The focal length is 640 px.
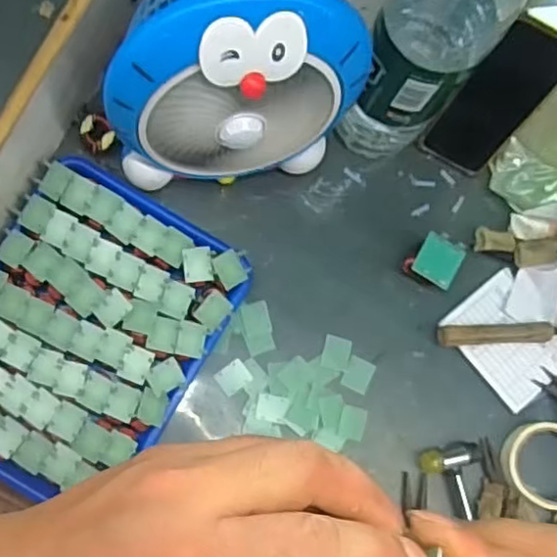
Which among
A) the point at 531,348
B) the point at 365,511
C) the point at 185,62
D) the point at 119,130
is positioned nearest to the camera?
the point at 365,511

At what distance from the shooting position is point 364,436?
713mm

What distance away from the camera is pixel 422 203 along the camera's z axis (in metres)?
0.79

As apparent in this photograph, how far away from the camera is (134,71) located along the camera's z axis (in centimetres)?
54.6

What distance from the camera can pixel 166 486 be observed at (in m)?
0.20

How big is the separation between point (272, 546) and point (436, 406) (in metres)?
0.58

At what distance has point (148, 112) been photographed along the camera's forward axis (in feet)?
1.93

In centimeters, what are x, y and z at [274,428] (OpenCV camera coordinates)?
(-0.6, 16.5, 68.9)

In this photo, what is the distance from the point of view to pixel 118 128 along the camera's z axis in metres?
0.60

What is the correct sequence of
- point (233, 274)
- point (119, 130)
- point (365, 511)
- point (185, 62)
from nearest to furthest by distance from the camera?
point (365, 511)
point (185, 62)
point (119, 130)
point (233, 274)

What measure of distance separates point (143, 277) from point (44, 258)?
10.5cm

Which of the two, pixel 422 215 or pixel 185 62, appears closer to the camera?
pixel 185 62

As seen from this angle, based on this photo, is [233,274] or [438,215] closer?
[233,274]

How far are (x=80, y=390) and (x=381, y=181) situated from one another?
42.1 cm

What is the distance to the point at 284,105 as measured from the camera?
61.4cm

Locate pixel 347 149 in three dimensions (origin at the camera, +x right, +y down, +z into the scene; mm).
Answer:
(72, -142, 778)

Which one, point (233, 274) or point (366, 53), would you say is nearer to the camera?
point (366, 53)

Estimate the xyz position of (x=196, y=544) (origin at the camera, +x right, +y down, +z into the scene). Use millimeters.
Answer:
(-25, 81, 184)

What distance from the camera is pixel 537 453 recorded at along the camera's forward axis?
0.74m

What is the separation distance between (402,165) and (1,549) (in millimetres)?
671

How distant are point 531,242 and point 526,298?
6.2 centimetres

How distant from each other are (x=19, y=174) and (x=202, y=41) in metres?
0.25

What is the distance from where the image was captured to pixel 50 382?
61.6cm
